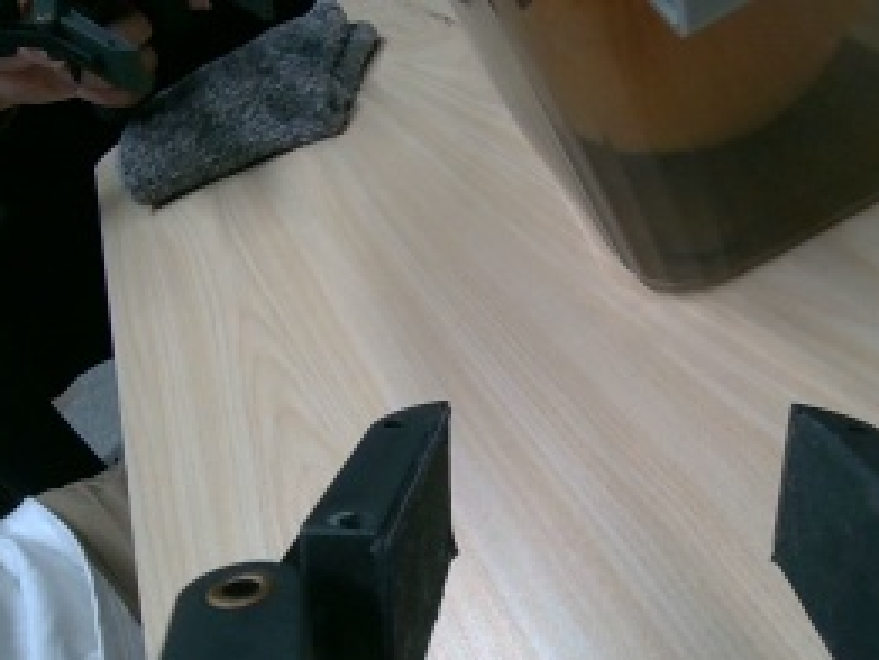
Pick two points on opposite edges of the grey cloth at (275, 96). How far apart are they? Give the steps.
Physical span ≈ 18.0 cm
Edges: (126, 177), (378, 41)
Apparent span = √((378 − 126)² + (177 − 41)²) = 286 px
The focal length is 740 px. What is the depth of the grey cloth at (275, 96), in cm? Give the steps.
Depth = focal length × physical span ÷ apparent span = 740 × 18.0 ÷ 286 = 46.6 cm
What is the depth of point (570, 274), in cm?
26.5
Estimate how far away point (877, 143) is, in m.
0.21
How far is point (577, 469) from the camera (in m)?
0.21
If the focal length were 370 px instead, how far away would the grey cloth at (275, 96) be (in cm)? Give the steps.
Depth = focal length × physical span ÷ apparent span = 370 × 18.0 ÷ 286 = 23.3 cm
